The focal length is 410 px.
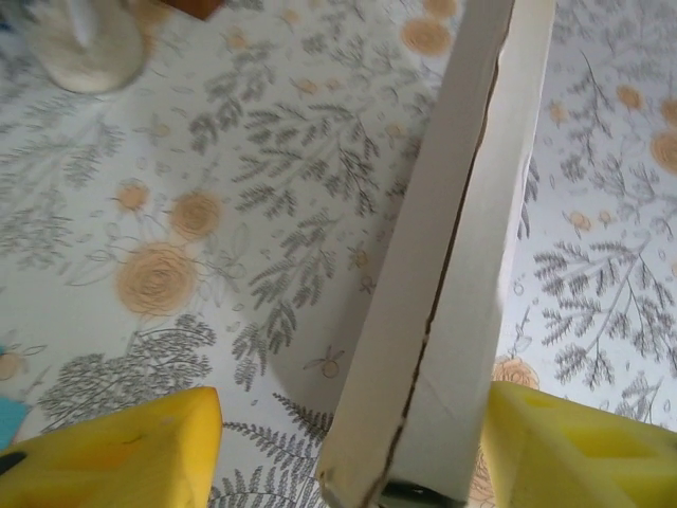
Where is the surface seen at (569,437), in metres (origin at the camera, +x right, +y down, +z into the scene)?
(0.040, 0.032, 0.071)

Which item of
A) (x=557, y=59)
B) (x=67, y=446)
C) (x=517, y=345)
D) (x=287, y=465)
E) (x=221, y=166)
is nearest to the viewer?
(x=67, y=446)

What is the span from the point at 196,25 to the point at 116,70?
0.072 meters

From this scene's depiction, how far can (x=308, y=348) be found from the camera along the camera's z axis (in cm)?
21.5

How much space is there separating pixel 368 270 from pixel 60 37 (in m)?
0.221

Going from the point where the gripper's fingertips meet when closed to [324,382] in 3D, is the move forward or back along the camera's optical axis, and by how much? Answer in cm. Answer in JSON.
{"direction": "forward", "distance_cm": 11.6}

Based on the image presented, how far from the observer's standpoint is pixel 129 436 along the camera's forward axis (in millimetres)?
72

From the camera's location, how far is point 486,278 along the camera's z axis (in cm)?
9.4

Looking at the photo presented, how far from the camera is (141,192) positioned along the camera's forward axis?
0.239m

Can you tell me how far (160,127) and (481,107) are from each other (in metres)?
0.213

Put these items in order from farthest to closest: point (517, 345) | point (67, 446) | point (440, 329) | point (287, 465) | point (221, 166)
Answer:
point (221, 166) → point (517, 345) → point (287, 465) → point (440, 329) → point (67, 446)

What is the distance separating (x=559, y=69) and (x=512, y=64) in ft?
0.801

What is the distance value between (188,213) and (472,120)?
0.174 metres

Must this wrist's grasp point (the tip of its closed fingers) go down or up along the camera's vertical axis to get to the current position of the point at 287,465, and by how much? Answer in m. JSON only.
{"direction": "down", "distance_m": 0.065}

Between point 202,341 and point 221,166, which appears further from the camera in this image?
point 221,166

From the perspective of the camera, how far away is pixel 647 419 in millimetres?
220

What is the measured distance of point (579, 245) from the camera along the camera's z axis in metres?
0.257

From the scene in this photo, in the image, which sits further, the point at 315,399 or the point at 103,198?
the point at 103,198

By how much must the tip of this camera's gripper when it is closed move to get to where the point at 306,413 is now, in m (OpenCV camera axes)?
(-0.020, 0.044, 0.109)

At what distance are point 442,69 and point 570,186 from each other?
0.408 feet

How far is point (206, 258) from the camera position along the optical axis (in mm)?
228

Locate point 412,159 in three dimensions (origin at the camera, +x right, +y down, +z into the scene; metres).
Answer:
(0.046, -0.062, 0.269)

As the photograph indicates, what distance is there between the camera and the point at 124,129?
0.832ft

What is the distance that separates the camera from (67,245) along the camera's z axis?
222 millimetres

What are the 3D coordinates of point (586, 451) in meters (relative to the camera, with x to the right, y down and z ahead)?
(0.044, 0.035, 0.073)

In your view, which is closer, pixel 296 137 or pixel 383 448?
pixel 383 448

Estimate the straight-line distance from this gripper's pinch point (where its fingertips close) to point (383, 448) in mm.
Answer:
14
